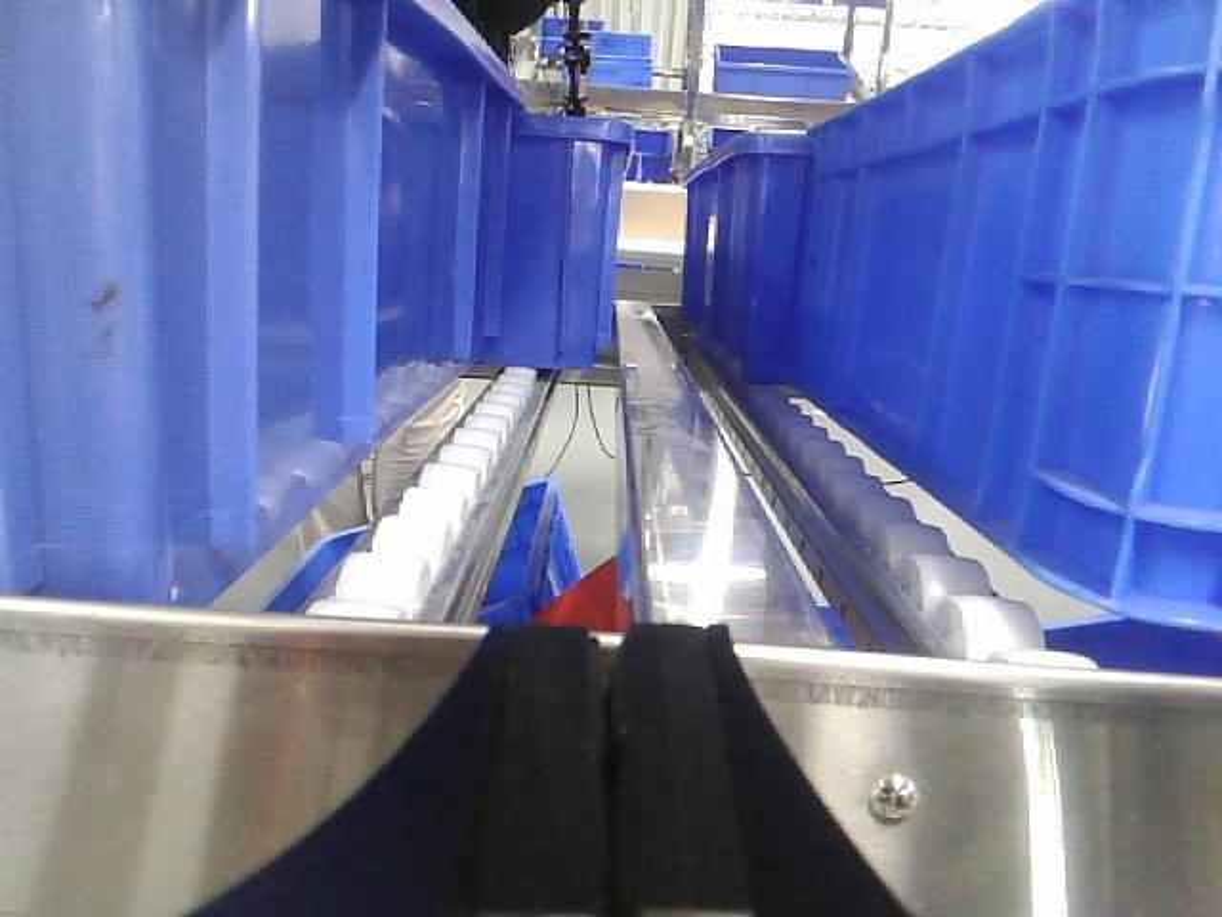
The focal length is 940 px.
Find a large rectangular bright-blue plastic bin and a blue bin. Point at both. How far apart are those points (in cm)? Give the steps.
Large rectangular bright-blue plastic bin: at (745, 314), depth ≈ 65.1 cm
Blue bin: at (548, 319), depth ≈ 68.1 cm
Difference across the image ≈ 13.8 cm
Depth difference = 68.1 − 65.1 = 3.0 cm
Distance = √(difference across the image² + depth difference²) = √(13.8² + 3.0²) = 14.1 cm
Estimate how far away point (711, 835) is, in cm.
7.1
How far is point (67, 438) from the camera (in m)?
0.212
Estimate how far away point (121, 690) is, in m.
0.187
